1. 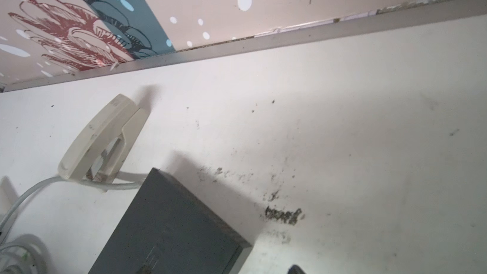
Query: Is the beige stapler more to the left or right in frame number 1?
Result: left
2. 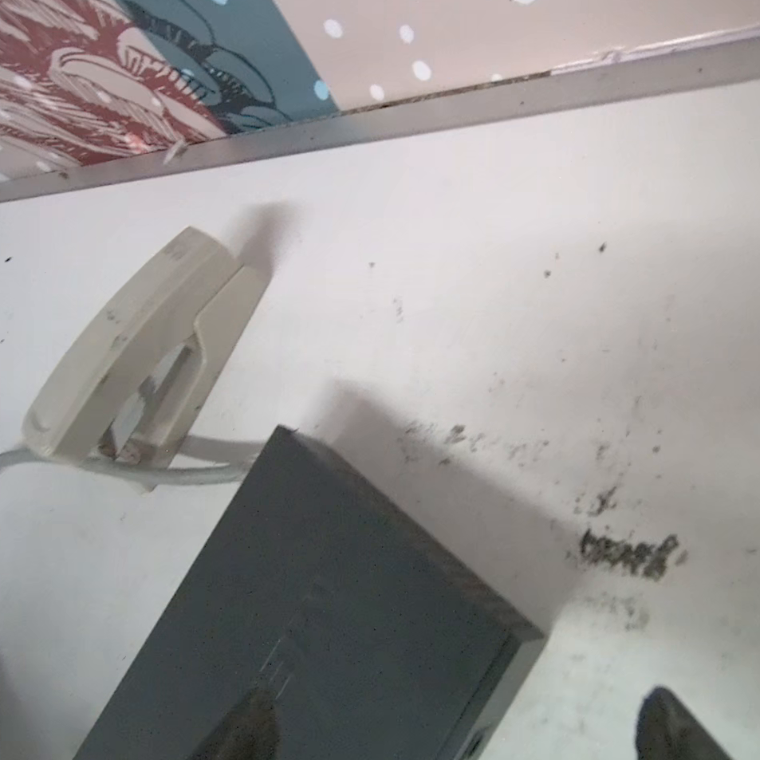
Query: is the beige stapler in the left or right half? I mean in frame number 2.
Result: left
